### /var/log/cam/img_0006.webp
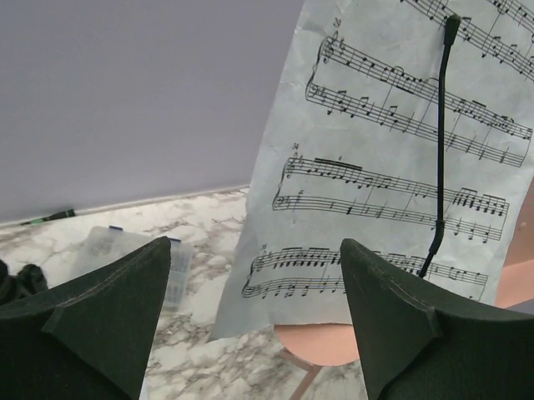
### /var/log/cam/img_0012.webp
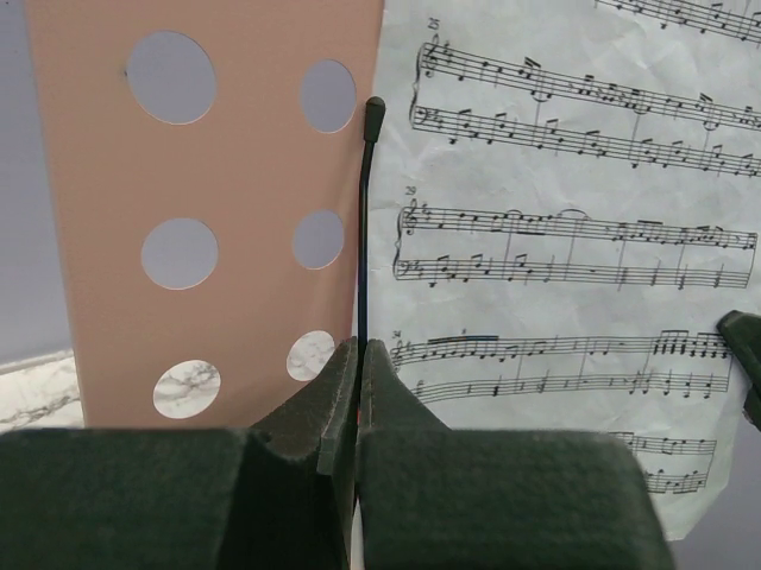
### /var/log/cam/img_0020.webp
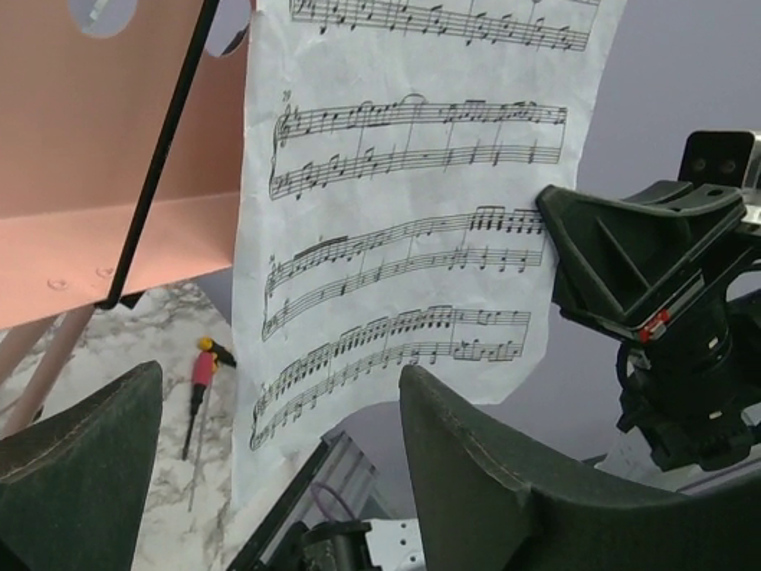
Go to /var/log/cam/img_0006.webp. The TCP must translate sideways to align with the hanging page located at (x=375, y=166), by 2.6 inches right.
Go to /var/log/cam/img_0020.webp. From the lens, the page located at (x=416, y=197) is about 9.5 inches away.
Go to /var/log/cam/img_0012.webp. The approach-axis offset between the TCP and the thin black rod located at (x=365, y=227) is 1.5 inches.
